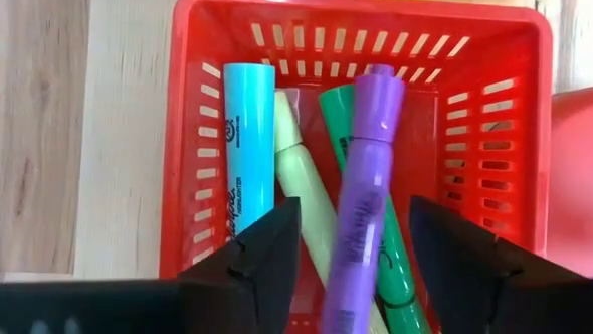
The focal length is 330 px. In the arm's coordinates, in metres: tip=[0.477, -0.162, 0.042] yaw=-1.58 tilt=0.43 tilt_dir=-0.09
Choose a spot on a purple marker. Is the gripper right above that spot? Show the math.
Purple marker: at (362, 203)
Spot straight below the gripper: (357, 204)
Offset right in the picture ≈ 0.002 m
Offset up in the picture ≈ 0.001 m
Picture right, in the arm's axes = (cos(yaw), sin(yaw)) = (cos(-1.58), sin(-1.58)) = (-0.009, -1.000)
Picture up, in the arm's axes = (-sin(yaw), cos(yaw)) = (1.000, -0.009)
Move = offset right × picture right + offset up × picture up = 0.002 × (-0.009, -1.000) + 0.001 × (1.000, -0.009) = (0.001, -0.002) m
Goal = tip + move = (0.477, -0.162) + (0.001, -0.002) = (0.478, -0.164) m
Length of the move = √(0.001² + (-0.002)²) = 0.002 m
Lined up (within 0.02 m)? 0.002 < 0.02, so yes
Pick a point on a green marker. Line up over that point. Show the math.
Green marker: at (387, 254)
Spot straight below the gripper: (357, 204)
Offset right in the picture ≈ 0.014 m
Offset up in the picture ≈ -0.021 m
Picture right, in the arm's axes = (cos(yaw), sin(yaw)) = (cos(-1.58), sin(-1.58)) = (-0.009, -1.000)
Picture up, in the arm's axes = (-sin(yaw), cos(yaw)) = (1.000, -0.009)
Move = offset right × picture right + offset up × picture up = 0.014 × (-0.009, -1.000) + (-0.021) × (1.000, -0.009) = (-0.021, -0.014) m
Goal = tip + move = (0.477, -0.162) + (-0.021, -0.014) = (0.456, -0.176) m
Length of the move = √((-0.021)² + (-0.014)²) = 0.025 m
Lined up before moving (within 0.02 m)? 0.025 ≥ 0.02, so no
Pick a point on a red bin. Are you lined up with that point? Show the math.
Red bin: at (206, 134)
Spot straight below the gripper: (357, 204)
Offset right in the picture ≈ -0.051 m
Offset up in the picture ≈ 0.025 m
Picture right, in the arm's axes = (cos(yaw), sin(yaw)) = (cos(-1.58), sin(-1.58)) = (-0.009, -1.000)
Picture up, in the arm's axes = (-sin(yaw), cos(yaw)) = (1.000, -0.009)
Move = offset right × picture right + offset up × picture up = -0.051 × (-0.009, -1.000) + 0.025 × (1.000, -0.009) = (0.025, 0.051) m
Goal = tip + move = (0.477, -0.162) + (0.025, 0.051) = (0.502, -0.111) m
Length of the move = √(0.025² + 0.051²) = 0.057 m
Lined up (within 0.02 m)? 0.057 ≥ 0.02, so no
